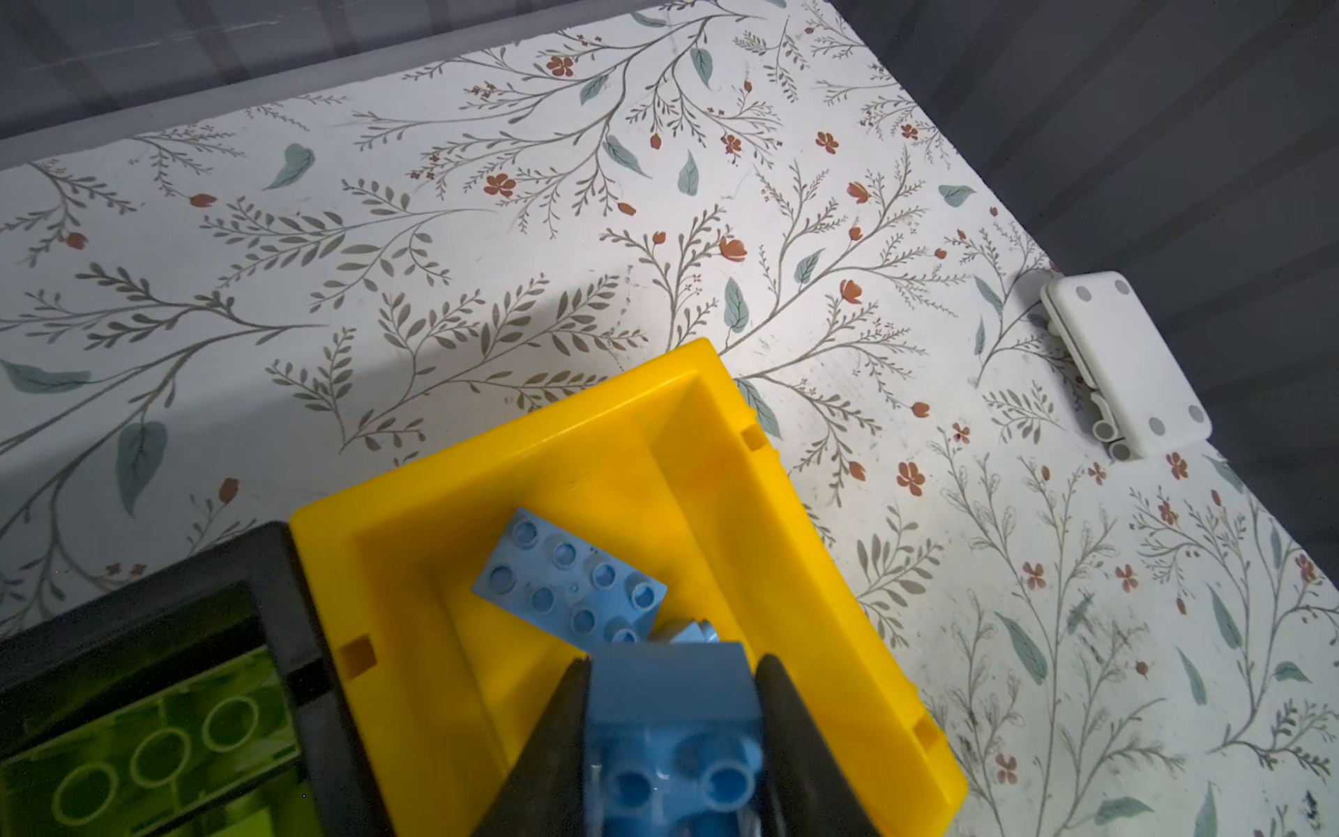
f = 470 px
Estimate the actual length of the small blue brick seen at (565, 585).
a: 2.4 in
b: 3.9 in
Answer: a
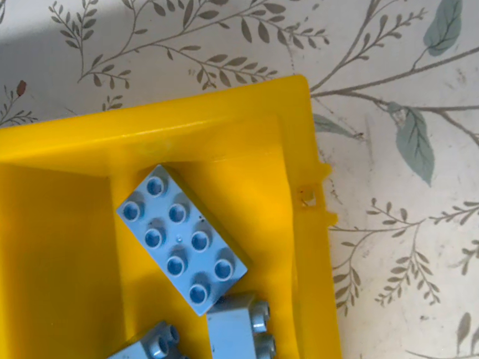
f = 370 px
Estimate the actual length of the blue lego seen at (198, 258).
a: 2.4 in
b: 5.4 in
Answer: a
